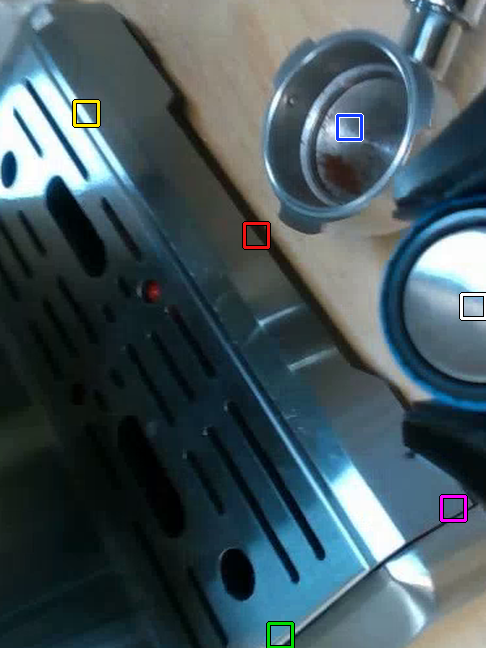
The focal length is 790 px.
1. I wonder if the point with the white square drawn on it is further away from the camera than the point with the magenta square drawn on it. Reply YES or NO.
NO
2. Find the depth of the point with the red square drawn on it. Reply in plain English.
The camera is separated from the point with the red square drawn on it by 359 mm.
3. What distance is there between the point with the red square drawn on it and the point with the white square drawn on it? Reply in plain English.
Measured point to point, the point with the red square drawn on it and the point with the white square drawn on it are 273 mm apart.
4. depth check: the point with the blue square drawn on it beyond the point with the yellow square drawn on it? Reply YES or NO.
NO
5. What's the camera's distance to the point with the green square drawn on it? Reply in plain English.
The point with the green square drawn on it sits 280 mm from the camera.
